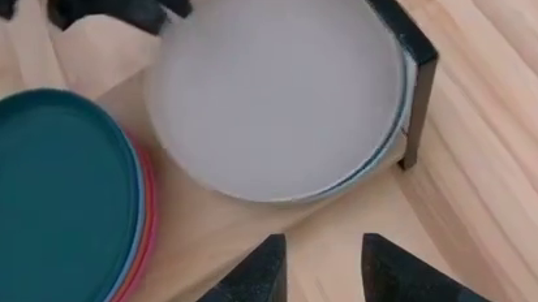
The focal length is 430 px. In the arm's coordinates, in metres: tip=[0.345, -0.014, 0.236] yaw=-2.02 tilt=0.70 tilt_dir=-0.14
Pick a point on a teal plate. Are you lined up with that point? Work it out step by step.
Teal plate: at (29, 214)
Where the gripper would land if it went straight down: (378, 289)
Error right in the image ≈ -0.271 m
Error up in the image ≈ 0.058 m
Image right, in the arm's axes = (cos(yaw), sin(yaw)) = (cos(-2.02), sin(-2.02)) = (-0.434, -0.901)
Image up, in the arm's axes = (-sin(yaw), cos(yaw)) = (0.901, -0.434)
Move = error right · image right + error up · image up = -0.271 · (-0.434, -0.901) + 0.058 · (0.901, -0.434) = (0.170, 0.219) m
New position = tip + move = (0.345, -0.014) + (0.170, 0.219) = (0.515, 0.205) m
Distance to move = √(0.170² + 0.219²) = 0.277 m
Lined up (within 0.02 m)? 0.277 ≥ 0.02, so no
